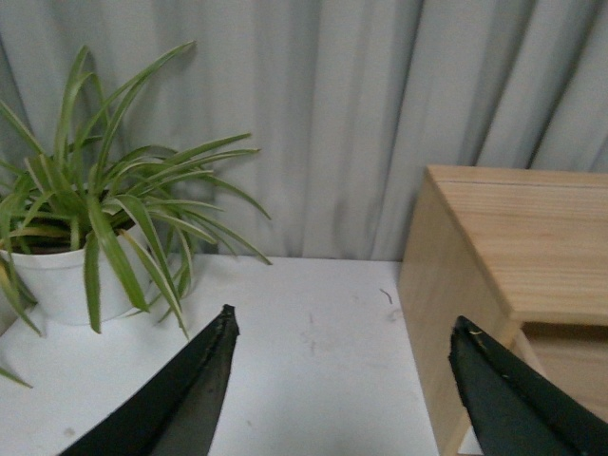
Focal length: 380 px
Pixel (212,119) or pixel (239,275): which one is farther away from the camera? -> pixel (239,275)
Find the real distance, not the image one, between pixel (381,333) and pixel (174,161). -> 37.0 centimeters
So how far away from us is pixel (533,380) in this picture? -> 7.5 centimeters
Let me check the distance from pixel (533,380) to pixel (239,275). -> 55.3 centimeters
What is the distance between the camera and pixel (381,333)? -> 51.8 centimeters
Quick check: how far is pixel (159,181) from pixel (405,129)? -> 33.6 centimeters
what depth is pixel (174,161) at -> 52.0 centimeters
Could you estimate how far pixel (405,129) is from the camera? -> 49.8 centimeters
